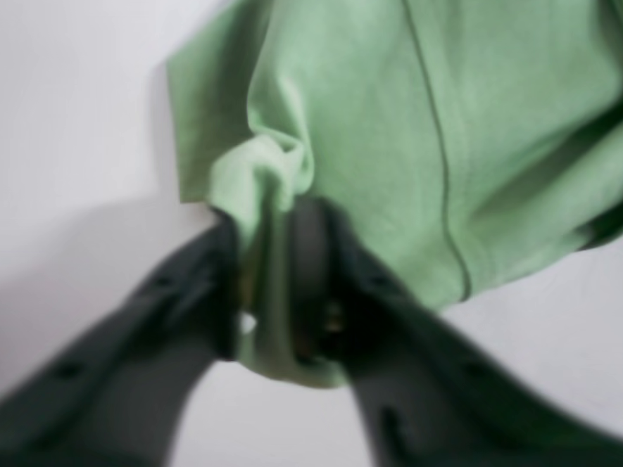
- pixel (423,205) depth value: 6.2 in.
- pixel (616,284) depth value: 6.8 in.
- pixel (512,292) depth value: 7.0 in.
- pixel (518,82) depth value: 5.9 in.
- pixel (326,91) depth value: 5.6 in.
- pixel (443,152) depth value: 6.0 in.
